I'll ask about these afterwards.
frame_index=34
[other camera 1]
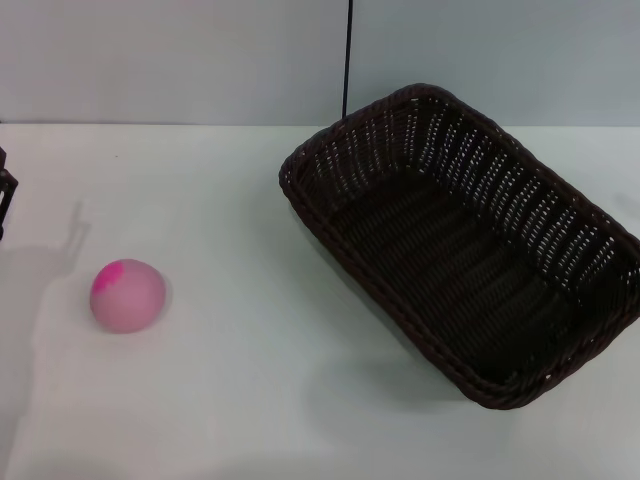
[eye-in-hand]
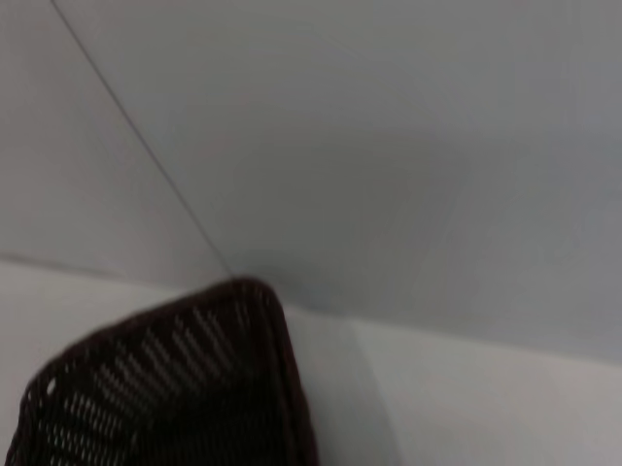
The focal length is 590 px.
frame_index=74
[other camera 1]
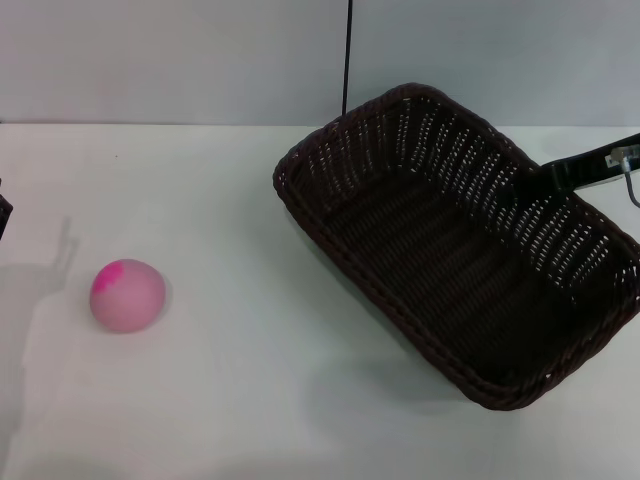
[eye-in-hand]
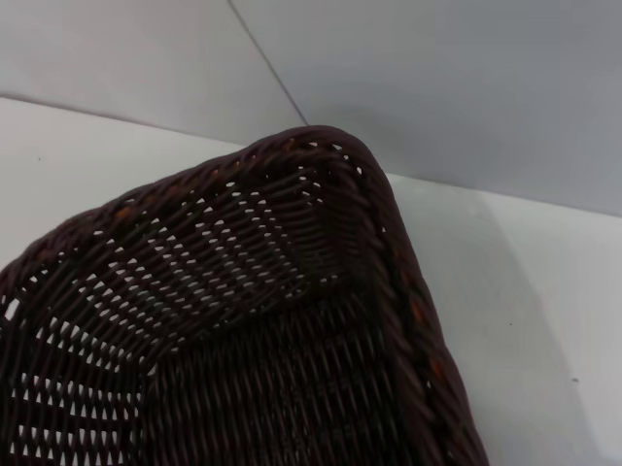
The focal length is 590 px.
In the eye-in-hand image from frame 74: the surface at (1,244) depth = 46.8 cm.
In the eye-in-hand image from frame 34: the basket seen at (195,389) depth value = 53.7 cm.
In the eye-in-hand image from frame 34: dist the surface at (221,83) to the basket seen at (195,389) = 29.5 cm.
